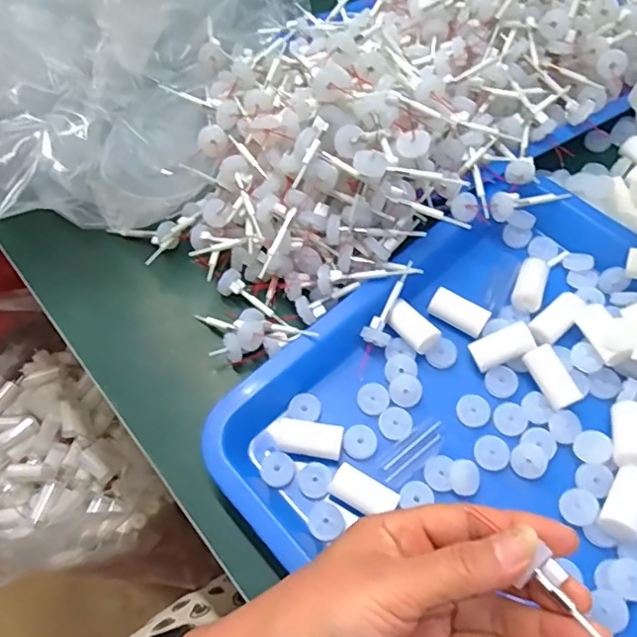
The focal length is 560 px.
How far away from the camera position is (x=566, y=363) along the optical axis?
0.376 meters

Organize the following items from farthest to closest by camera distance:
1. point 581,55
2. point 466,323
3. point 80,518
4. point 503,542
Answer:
point 80,518 → point 581,55 → point 466,323 → point 503,542

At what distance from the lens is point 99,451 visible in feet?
2.348

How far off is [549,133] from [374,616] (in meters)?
0.377

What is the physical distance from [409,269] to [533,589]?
217 millimetres

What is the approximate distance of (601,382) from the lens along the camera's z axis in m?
0.374

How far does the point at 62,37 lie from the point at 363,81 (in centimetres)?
27.5

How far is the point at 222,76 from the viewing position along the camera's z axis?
0.454 meters

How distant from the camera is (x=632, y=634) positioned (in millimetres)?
291

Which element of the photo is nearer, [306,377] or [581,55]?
[306,377]

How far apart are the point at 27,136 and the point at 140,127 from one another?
0.084m

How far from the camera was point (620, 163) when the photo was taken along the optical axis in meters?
0.465

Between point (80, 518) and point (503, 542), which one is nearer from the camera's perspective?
point (503, 542)

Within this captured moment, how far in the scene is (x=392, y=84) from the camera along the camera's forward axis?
0.374 metres

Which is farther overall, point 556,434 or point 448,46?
point 448,46

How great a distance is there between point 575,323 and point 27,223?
0.408m

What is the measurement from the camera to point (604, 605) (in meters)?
0.302

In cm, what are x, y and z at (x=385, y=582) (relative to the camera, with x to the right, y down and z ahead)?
(2.5, 9.8, 20.9)

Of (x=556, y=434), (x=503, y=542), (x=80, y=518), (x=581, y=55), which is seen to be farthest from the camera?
(x=80, y=518)

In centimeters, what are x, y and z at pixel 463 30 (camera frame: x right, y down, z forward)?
(11.1, -22.0, 42.8)

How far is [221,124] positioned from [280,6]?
197 mm

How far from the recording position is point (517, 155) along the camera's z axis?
0.428 meters

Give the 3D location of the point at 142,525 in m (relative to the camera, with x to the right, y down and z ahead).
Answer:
(-0.219, 0.259, 0.700)
